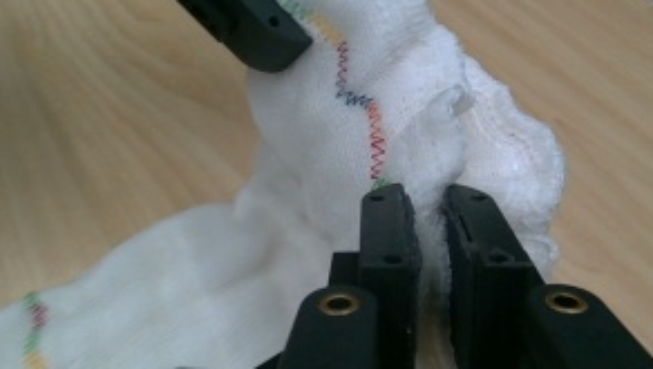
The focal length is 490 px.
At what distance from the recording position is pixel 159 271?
214mm

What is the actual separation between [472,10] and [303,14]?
247mm

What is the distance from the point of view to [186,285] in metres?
0.208

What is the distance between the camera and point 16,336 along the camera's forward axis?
20.1 cm

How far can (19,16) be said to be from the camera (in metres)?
0.330

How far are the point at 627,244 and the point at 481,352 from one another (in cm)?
19.3

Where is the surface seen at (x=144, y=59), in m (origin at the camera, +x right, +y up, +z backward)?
(-0.108, 0.075, -0.305)

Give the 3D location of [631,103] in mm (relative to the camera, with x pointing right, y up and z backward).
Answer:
(193, 51, -286)

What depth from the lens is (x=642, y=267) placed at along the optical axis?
216 mm

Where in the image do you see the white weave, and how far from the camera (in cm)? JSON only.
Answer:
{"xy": [426, 146], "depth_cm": 10.6}

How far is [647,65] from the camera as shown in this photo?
1.019ft

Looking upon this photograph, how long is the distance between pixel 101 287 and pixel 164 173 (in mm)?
63

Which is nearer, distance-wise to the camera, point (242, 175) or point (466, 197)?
point (466, 197)

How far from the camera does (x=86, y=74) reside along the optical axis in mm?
296

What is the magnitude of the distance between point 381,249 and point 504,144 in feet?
0.169

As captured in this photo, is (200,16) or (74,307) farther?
(74,307)

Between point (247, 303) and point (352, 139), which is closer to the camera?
point (352, 139)

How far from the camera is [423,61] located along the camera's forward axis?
11.8 centimetres
